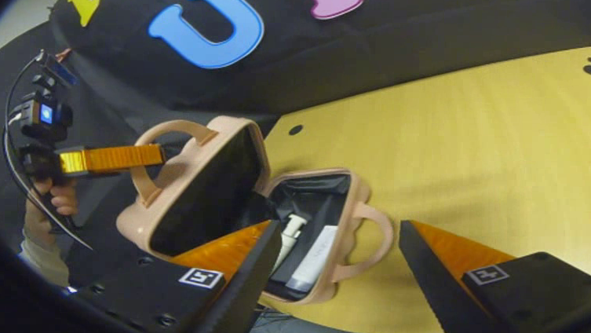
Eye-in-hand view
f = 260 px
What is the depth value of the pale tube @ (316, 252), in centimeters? Estimated at 36.4 cm.
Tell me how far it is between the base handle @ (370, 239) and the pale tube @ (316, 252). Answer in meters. The distance is about 0.086 m.
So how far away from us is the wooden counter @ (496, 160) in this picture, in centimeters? Approximately 29.7 cm.
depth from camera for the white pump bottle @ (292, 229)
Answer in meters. Maybe 0.428 m.
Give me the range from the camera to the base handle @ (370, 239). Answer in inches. The depth is 14.2 in.
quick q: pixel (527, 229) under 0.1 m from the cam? Nope
